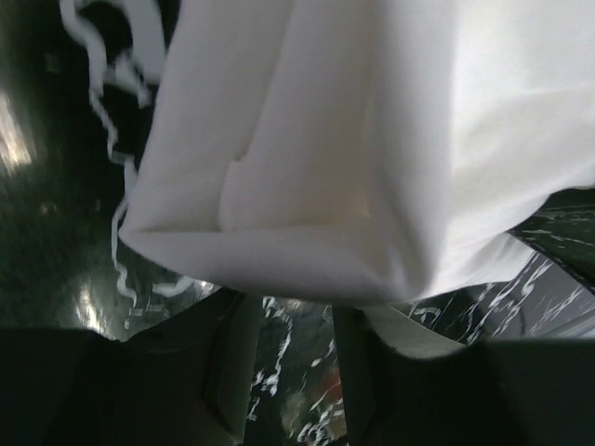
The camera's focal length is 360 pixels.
Which is closer to the camera if you compare the point at (130, 185) and the point at (375, 367)? The point at (375, 367)
Of the point at (81, 296) and the point at (306, 413), which lies nearer to the camera? The point at (81, 296)
Tell me how far into the scene the point at (282, 304) sits, measured from the camera. ~7.0 inches
What's the distance between the point at (287, 414) and the point at (282, 304)? ~5.8 inches
What's the distance to the point at (287, 414) from the camera position? ~10.9 inches
Range to the point at (509, 148)? ~5.0 inches
Could you tell me how far apart the point at (81, 296) and the point at (306, 413) really are? ~9.0 inches
